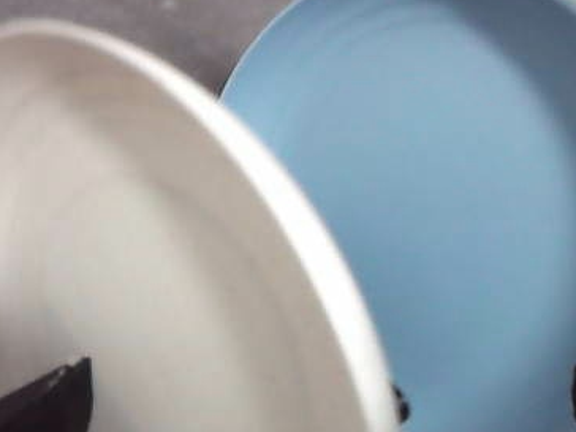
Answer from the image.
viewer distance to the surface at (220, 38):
19 in
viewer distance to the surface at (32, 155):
9 in
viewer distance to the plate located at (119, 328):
9 in
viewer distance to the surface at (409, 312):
11 in
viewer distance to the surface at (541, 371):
10 in
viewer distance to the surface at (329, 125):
12 in
